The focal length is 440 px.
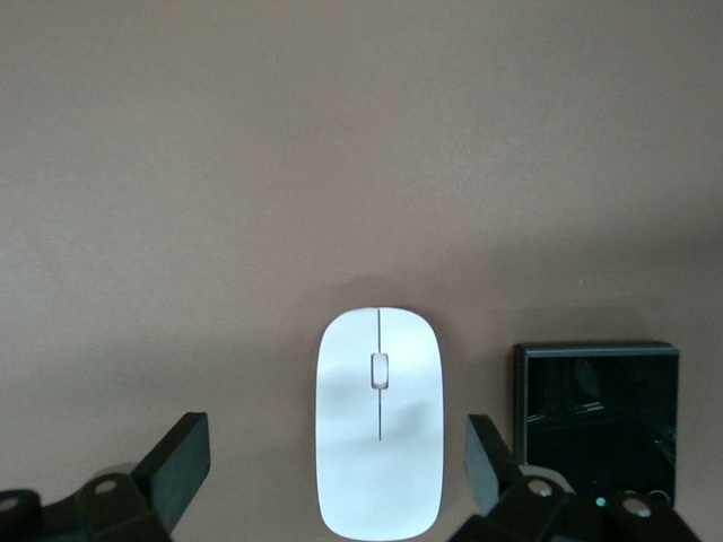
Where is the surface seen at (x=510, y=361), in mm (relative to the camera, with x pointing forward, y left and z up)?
(211, -70, -42)

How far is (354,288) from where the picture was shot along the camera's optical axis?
0.688ft

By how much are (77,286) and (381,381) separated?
15.3cm

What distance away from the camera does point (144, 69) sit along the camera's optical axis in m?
0.206

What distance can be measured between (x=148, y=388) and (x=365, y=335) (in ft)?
0.364

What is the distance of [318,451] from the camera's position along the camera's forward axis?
190mm

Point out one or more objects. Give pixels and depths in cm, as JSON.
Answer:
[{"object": "phone", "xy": [597, 416], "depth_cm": 20.0}, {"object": "mouse", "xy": [377, 420], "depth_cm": 18.8}]

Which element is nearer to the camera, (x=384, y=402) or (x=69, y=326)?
(x=384, y=402)

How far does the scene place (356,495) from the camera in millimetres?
192

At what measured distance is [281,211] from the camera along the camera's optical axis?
209mm

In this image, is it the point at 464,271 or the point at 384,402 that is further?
the point at 464,271

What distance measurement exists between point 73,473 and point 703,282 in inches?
12.62

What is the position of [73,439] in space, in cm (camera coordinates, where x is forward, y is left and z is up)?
(21.3, 14.3, -8.0)

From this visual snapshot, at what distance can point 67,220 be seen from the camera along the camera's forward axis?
0.209 metres

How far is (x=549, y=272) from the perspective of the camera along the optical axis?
20.9 cm

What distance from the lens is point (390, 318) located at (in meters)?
0.194

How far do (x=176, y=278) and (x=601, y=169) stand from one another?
0.689 feet
